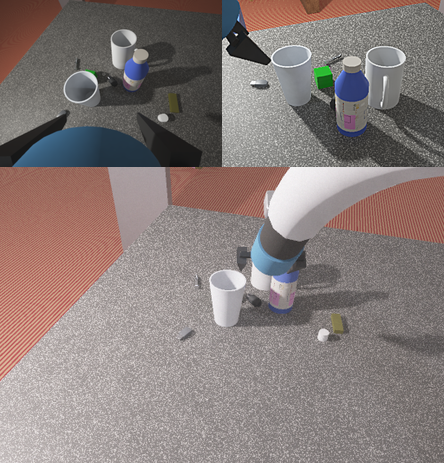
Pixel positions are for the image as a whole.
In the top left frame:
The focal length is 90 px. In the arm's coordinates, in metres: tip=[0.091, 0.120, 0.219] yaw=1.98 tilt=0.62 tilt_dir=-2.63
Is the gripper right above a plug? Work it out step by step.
Plug: at (112, 81)
Spot straight below the gripper: (111, 122)
Gap right in the picture ≈ 0.007 m
Gap up in the picture ≈ 0.128 m
Picture right, in the arm's axes = (cos(yaw), sin(yaw)) = (cos(1.98), sin(1.98)) = (-0.398, 0.917)
Picture up, in the arm's axes = (-sin(yaw), cos(yaw)) = (-0.917, -0.398)
Move = gap right × picture right + gap up × picture up = 0.007 × (-0.398, 0.917) + 0.128 × (-0.917, -0.398) = (-0.120, -0.045) m
Goal = tip + move = (0.091, 0.120) + (-0.120, -0.045) = (-0.029, 0.075) m
Distance to move = √((-0.120)² + (-0.045)²) = 0.128 m
Lined up (within 0.02 m)? 0.128 ≥ 0.02, so no
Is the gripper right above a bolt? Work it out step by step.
Bolt: at (75, 64)
Spot straight below the gripper: (111, 122)
Gap right in the picture ≈ -0.137 m
Gap up in the picture ≈ 0.214 m
Picture right, in the arm's axes = (cos(yaw), sin(yaw)) = (cos(1.98), sin(1.98)) = (-0.398, 0.917)
Picture up, in the arm's axes = (-sin(yaw), cos(yaw)) = (-0.917, -0.398)
Move = gap right × picture right + gap up × picture up = -0.137 × (-0.398, 0.917) + 0.214 × (-0.917, -0.398) = (-0.142, -0.211) m
Goal = tip + move = (0.091, 0.120) + (-0.142, -0.211) = (-0.051, -0.091) m
Distance to move = √((-0.142)² + (-0.211)²) = 0.254 m
Lined up (within 0.02 m)? 0.254 ≥ 0.02, so no
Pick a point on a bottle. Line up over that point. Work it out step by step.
Bottle: at (135, 70)
Spot straight below the gripper: (111, 122)
Gap right in the picture ≈ 0.066 m
Gap up in the picture ≈ 0.103 m
Picture right, in the arm's axes = (cos(yaw), sin(yaw)) = (cos(1.98), sin(1.98)) = (-0.398, 0.917)
Picture up, in the arm's axes = (-sin(yaw), cos(yaw)) = (-0.917, -0.398)
Move = gap right × picture right + gap up × picture up = 0.066 × (-0.398, 0.917) + 0.103 × (-0.917, -0.398) = (-0.121, 0.020) m
Goal = tip + move = (0.091, 0.120) + (-0.121, 0.020) = (-0.030, 0.140) m
Distance to move = √((-0.121)² + 0.020²) = 0.123 m
Already lined up (within 0.02 m)? 0.123 ≥ 0.02, so no
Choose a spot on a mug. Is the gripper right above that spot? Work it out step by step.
Mug: at (123, 52)
Spot straight below the gripper: (111, 122)
Gap right in the picture ≈ 0.043 m
Gap up in the picture ≈ 0.188 m
Picture right, in the arm's axes = (cos(yaw), sin(yaw)) = (cos(1.98), sin(1.98)) = (-0.398, 0.917)
Picture up, in the arm's axes = (-sin(yaw), cos(yaw)) = (-0.917, -0.398)
Move = gap right × picture right + gap up × picture up = 0.043 × (-0.398, 0.917) + 0.188 × (-0.917, -0.398) = (-0.190, -0.035) m
Goal = tip + move = (0.091, 0.120) + (-0.190, -0.035) = (-0.099, 0.085) m
Distance to move = √((-0.190)² + (-0.035)²) = 0.193 m
Lined up (within 0.02 m)? 0.193 ≥ 0.02, so no
